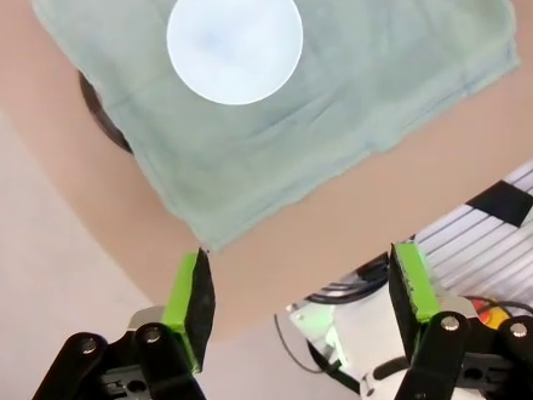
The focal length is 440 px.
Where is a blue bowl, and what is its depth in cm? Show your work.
Position in the image: (234, 35)
Edges: (166, 36), (302, 36)
Size in pixels = 302 - 166 = 136 px
Actual size ≈ 11.5 cm
Distance from the camera = focal length × actual size / size in pixels = 440 × 11.5 / 136 = 37.2 cm
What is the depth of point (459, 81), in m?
0.449
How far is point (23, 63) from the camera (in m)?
0.379
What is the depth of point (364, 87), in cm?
43.7
